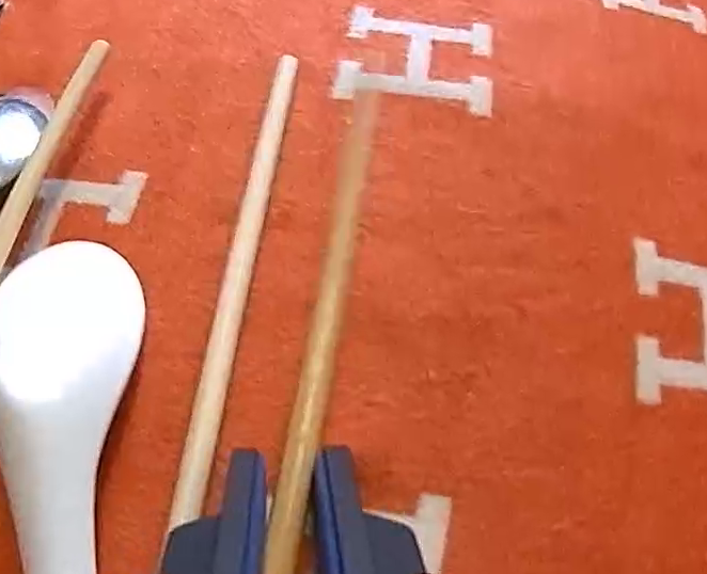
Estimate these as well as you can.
Measured from the camera, the brown chopstick @ x=334, y=269 is 5.9 in away.
The spot at x=79, y=344 appears at a camera distance of 4.8 in.
Relative to the camera, the spot at x=56, y=478 sits at a depth of 4.3 in.
The distance between the camera and the spot at x=407, y=331 comes out to 5.7 in.
Seen from the camera, the spot at x=401, y=181 lies at a depth of 6.5 in.
When the spot at x=505, y=115 and the spot at x=109, y=300 are compared by camera distance, the farther is the spot at x=505, y=115.
Going straight from the brown chopstick @ x=334, y=269 to the spot at x=56, y=478 covers 3.0 in.
In the real scene, the spot at x=407, y=331 and the spot at x=109, y=300 are separated by 2.6 in, point to point.
